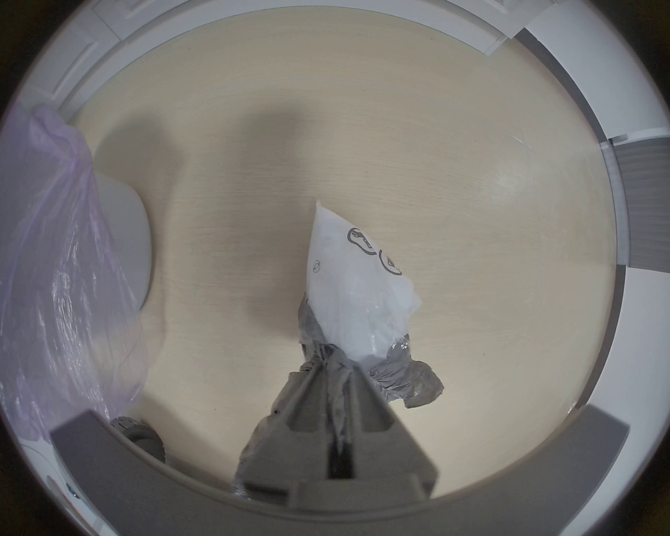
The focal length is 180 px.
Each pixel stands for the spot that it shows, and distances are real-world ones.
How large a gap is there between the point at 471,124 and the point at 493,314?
0.873 feet

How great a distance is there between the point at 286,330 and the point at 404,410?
19.1 cm

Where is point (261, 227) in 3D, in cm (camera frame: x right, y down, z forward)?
(-7.0, -3.9, 16.2)

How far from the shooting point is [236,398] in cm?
17.3

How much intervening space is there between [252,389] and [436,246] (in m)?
0.26

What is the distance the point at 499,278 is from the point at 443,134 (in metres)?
0.20

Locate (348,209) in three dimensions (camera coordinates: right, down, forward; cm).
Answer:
(1.3, -5.6, 16.8)

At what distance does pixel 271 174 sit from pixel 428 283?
19.5 cm

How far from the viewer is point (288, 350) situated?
0.17m

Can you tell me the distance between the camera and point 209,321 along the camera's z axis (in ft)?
0.54

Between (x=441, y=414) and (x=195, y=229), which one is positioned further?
(x=441, y=414)

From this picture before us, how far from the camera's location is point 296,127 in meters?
0.15

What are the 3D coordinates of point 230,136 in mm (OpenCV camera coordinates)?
(-111, -141, 150)

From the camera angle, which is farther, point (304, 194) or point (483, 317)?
point (483, 317)

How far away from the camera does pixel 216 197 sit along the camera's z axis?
0.509ft

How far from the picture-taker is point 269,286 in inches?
6.57

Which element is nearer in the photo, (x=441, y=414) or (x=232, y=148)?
(x=232, y=148)

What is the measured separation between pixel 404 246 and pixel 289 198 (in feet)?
0.40

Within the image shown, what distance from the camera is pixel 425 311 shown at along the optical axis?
184 millimetres

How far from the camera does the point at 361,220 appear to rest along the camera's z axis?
0.17 metres

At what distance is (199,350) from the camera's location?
0.17m
